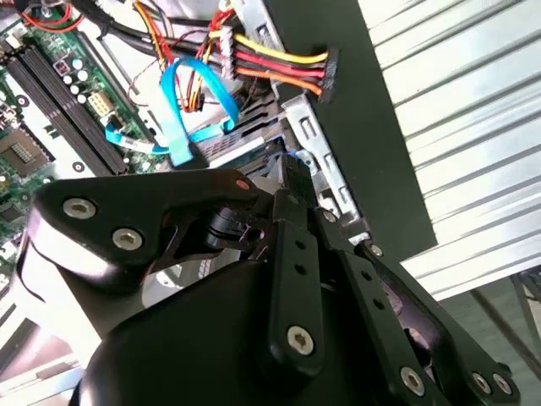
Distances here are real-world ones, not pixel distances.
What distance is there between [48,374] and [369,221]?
271mm

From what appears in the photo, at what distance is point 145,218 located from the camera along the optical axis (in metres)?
0.080

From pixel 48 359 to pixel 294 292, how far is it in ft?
0.966

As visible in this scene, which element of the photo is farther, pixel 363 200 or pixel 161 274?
pixel 161 274

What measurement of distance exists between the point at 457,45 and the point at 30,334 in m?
0.534

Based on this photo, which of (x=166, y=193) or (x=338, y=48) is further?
(x=338, y=48)

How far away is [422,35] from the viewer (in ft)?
1.011

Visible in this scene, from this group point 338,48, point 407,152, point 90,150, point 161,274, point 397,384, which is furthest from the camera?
point 90,150

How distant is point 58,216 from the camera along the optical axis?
0.220 feet

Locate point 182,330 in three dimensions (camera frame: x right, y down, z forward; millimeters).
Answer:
(-16, 24, 63)

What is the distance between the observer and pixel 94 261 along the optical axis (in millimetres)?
66

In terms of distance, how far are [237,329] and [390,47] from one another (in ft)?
1.055

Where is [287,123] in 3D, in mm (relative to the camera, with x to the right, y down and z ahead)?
(12, -50, 215)

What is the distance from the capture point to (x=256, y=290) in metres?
0.081

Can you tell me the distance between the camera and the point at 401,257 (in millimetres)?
209

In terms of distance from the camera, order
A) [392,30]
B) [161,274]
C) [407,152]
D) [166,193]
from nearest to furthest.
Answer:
[166,193], [407,152], [161,274], [392,30]

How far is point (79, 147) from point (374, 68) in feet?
0.952

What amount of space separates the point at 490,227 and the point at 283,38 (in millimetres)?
389

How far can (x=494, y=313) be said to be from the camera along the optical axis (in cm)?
124.0

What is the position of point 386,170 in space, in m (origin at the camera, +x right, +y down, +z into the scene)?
(0.064, -0.017, 0.181)

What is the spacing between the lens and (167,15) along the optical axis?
0.954ft

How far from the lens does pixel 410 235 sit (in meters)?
0.202
